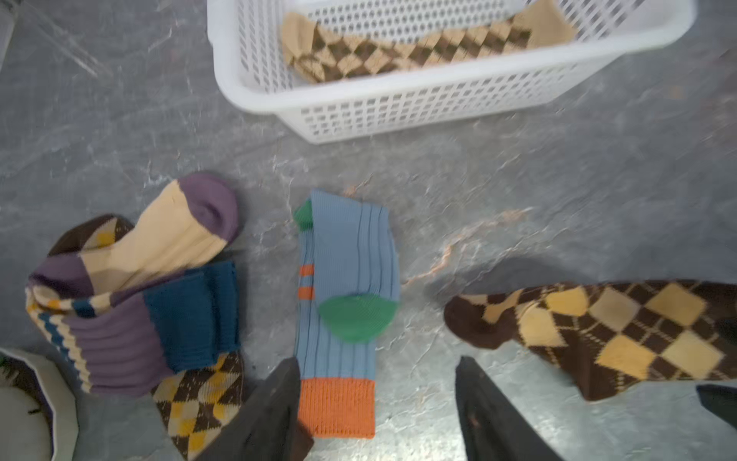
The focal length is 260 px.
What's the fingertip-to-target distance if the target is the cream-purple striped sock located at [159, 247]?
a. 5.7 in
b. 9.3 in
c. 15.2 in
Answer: b
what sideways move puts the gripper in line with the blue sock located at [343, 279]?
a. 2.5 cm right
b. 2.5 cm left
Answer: b
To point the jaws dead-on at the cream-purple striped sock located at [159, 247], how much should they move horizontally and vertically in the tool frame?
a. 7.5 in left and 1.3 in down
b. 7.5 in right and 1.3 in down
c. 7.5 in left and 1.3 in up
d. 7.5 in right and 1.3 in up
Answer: a
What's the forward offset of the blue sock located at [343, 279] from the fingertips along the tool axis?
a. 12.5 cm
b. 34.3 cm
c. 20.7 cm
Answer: a
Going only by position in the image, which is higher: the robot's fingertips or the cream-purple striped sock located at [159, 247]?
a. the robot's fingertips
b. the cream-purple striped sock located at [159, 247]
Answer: b
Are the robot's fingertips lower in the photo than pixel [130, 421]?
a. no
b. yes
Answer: a
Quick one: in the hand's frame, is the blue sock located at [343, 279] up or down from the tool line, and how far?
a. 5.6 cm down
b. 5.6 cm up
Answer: a
